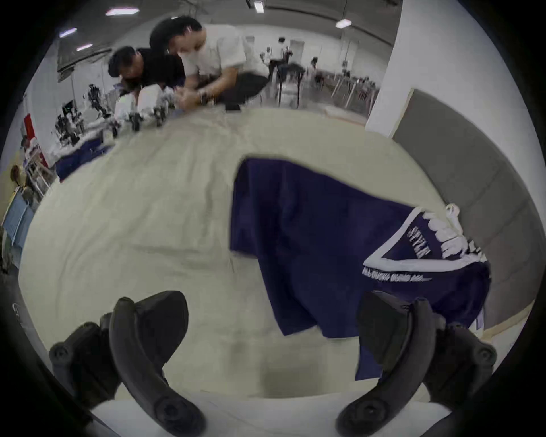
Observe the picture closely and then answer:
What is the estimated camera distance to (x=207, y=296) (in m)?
0.184

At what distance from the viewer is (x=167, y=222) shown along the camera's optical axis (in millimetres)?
237

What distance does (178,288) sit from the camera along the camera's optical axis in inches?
7.18

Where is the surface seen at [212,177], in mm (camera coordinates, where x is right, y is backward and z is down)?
(-124, -310, -85)

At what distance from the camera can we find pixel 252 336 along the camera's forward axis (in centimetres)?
16.2

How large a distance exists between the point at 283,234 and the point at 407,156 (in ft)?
2.604

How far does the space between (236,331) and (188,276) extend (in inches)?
3.83

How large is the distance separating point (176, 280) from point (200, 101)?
0.774 metres

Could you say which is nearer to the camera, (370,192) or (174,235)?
(174,235)

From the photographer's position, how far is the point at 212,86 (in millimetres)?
582

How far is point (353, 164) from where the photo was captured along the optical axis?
0.407 metres

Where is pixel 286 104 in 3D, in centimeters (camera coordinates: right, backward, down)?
(22.9, -230.4, -194.0)

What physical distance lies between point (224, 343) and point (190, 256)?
128 mm

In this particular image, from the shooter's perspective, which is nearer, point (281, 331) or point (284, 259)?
point (281, 331)

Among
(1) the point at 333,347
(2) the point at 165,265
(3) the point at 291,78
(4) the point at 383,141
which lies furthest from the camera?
(3) the point at 291,78

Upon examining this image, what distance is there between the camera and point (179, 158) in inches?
13.50

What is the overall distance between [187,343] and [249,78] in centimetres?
114.0

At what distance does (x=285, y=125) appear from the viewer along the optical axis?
0.510 metres

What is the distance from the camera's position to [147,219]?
9.25 inches

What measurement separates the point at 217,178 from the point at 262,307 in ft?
0.822

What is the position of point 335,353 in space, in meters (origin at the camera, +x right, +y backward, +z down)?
(0.082, -0.154, 0.176)

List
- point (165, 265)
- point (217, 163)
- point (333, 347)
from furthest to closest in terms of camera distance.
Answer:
1. point (217, 163)
2. point (165, 265)
3. point (333, 347)

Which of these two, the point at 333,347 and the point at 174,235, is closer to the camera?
the point at 333,347
